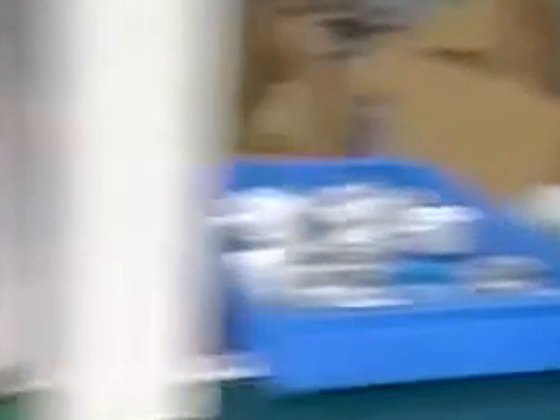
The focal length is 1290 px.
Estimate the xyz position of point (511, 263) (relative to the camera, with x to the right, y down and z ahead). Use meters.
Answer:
(0.236, 0.054, 1.307)

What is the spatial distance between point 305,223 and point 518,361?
314 mm

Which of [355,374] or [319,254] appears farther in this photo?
[319,254]

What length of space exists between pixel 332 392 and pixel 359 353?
5.1cm

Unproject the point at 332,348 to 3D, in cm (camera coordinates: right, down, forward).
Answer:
(4.8, 12.7, 118.8)

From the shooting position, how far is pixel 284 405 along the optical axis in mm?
1163

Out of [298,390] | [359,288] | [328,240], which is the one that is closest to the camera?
[298,390]

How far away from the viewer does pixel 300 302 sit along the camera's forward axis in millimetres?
1229

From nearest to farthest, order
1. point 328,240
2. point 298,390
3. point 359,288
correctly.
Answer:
point 298,390, point 359,288, point 328,240

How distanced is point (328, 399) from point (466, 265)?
235 millimetres

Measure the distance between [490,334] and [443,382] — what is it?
66mm

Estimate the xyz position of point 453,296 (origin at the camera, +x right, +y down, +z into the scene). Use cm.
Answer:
(17.1, 8.5, 126.4)

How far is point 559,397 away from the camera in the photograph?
1213 millimetres

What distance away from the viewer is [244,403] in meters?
1.146

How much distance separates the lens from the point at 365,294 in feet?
4.115

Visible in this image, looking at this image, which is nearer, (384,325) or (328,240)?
(384,325)

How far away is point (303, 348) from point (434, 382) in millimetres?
129

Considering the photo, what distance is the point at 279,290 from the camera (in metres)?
1.243

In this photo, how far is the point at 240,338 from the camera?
1175 millimetres

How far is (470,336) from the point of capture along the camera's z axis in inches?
47.96

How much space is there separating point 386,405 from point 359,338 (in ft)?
0.222

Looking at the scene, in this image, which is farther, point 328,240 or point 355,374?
point 328,240

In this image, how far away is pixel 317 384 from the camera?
1.150 m
